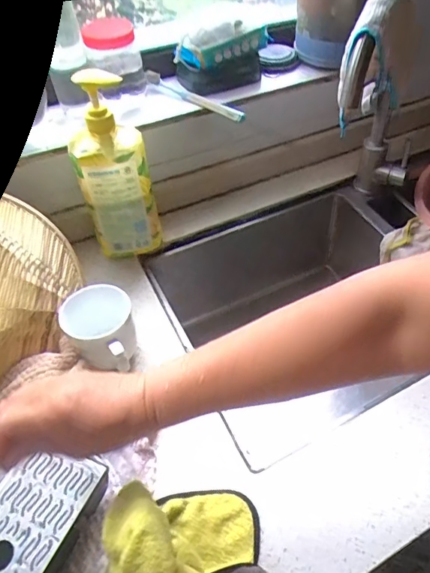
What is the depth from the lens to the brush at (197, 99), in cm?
71.6
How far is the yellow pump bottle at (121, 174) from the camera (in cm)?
63.7
